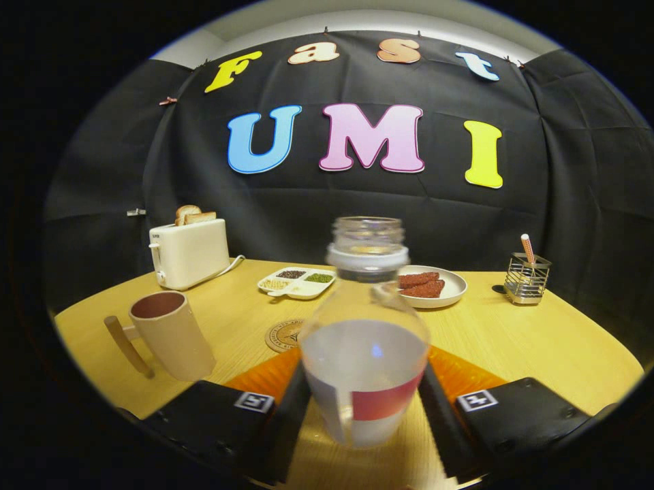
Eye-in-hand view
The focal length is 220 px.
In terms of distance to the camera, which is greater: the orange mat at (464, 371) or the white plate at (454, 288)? the white plate
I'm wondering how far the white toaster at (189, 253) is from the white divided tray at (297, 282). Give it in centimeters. 28.3 cm
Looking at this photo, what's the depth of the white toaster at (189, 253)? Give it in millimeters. 466 mm
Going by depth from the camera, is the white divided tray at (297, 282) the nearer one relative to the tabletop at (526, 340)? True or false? false
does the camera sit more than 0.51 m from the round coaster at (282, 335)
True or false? false
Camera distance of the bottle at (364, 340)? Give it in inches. 3.4 in
